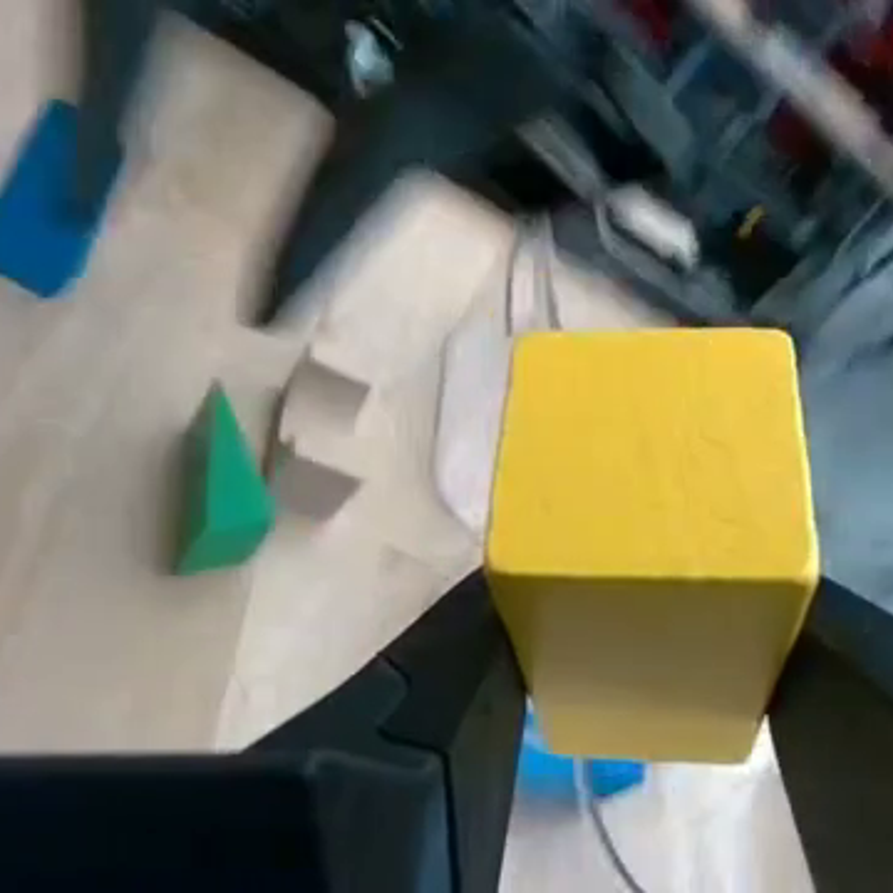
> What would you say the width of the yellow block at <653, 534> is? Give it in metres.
0.031 metres.
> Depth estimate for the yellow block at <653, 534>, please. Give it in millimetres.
78 millimetres.
